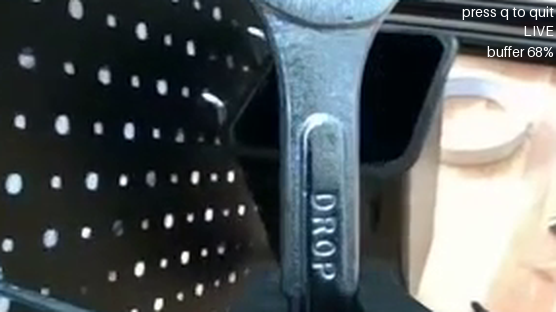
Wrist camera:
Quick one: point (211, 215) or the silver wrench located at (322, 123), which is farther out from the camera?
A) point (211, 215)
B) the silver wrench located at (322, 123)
A) point (211, 215)

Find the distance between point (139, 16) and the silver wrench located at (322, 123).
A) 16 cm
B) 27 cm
A) 16 cm

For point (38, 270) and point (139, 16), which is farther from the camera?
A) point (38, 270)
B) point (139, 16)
B) point (139, 16)

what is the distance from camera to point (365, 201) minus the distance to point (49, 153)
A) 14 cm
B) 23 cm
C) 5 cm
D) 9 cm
C) 5 cm

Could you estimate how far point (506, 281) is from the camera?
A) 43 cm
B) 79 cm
A) 43 cm

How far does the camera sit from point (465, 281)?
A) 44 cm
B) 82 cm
A) 44 cm

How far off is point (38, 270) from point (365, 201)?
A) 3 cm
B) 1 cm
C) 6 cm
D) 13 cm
D) 13 cm

